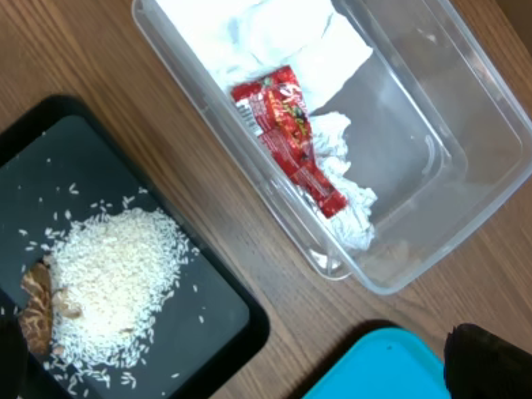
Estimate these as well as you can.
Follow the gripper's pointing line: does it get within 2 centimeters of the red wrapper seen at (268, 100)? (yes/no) No
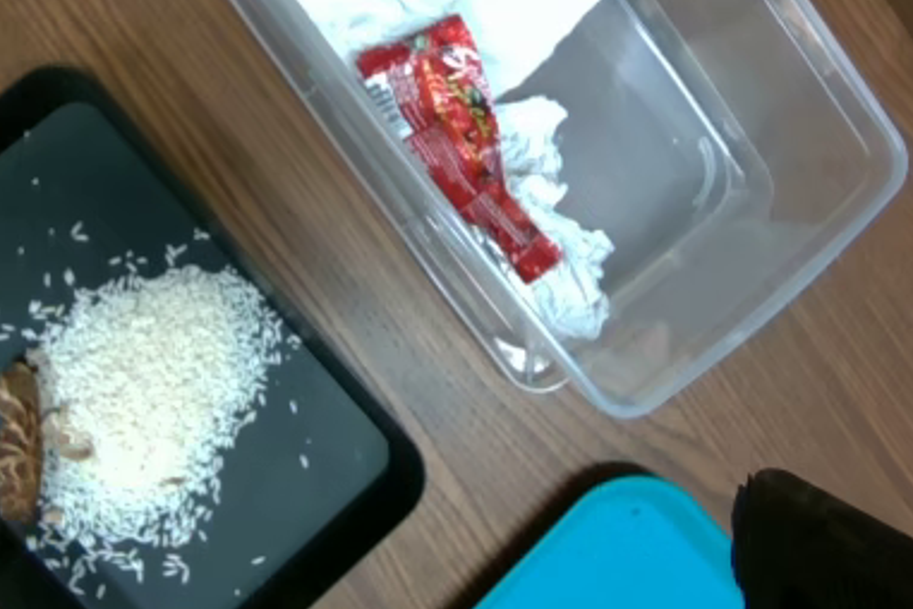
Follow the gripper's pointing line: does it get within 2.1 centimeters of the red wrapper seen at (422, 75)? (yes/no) No
